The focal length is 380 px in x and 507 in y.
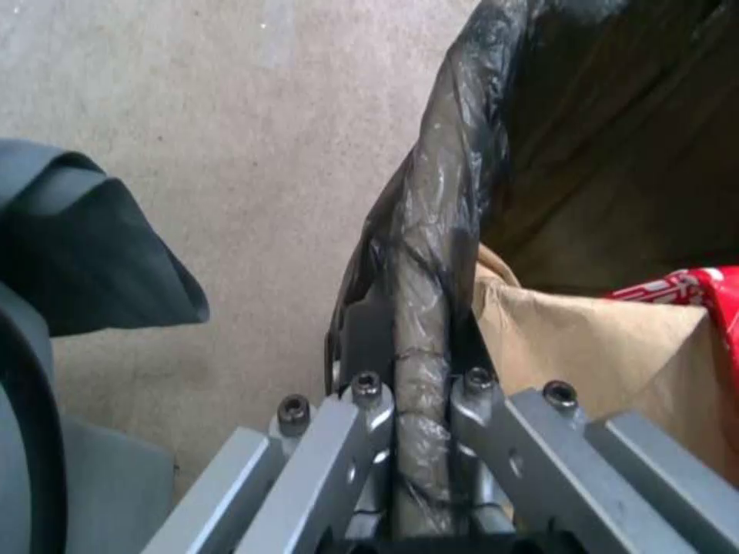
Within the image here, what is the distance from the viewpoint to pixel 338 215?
0.461 m

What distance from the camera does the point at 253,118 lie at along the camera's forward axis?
50.7 cm

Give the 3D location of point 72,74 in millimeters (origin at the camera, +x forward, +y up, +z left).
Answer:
(541, 222, 430)

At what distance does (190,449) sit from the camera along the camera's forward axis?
1.268 feet

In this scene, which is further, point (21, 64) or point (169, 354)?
point (21, 64)

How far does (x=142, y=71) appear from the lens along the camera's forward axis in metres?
0.539

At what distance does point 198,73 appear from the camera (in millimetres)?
535

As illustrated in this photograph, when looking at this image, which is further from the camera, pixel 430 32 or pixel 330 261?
pixel 430 32

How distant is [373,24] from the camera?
1.829 ft

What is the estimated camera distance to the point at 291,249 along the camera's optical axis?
448mm

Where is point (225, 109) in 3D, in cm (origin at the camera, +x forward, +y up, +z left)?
(51.3, 17.3, 19.6)

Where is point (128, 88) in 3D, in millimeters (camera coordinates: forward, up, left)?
(530, 203, 341)

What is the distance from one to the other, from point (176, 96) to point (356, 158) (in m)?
0.267

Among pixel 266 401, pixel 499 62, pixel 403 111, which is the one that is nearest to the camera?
pixel 499 62

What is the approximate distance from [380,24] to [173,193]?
342 mm

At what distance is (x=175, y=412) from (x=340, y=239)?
0.750 ft

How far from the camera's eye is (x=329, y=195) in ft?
1.538

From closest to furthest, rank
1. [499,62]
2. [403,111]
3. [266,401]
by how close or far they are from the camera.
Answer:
[499,62]
[266,401]
[403,111]

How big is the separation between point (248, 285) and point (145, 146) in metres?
0.219

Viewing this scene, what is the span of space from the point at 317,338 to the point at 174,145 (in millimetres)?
281

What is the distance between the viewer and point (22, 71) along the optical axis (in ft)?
1.786

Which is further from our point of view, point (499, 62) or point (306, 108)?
point (306, 108)

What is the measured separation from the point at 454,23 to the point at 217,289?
0.435 metres
